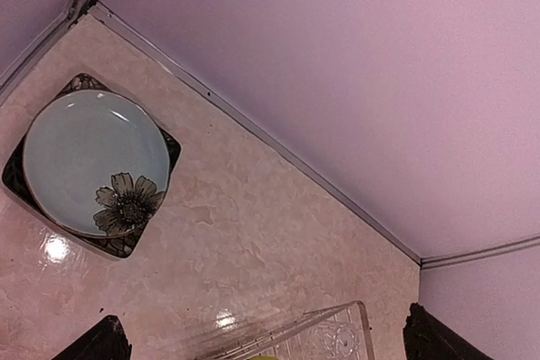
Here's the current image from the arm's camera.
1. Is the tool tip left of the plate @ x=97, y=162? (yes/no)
No
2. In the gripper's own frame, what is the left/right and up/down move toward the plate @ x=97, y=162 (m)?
left 0.209 and down 0.072
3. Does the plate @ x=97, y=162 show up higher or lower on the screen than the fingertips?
Higher
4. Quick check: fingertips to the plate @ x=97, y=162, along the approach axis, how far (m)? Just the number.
0.290
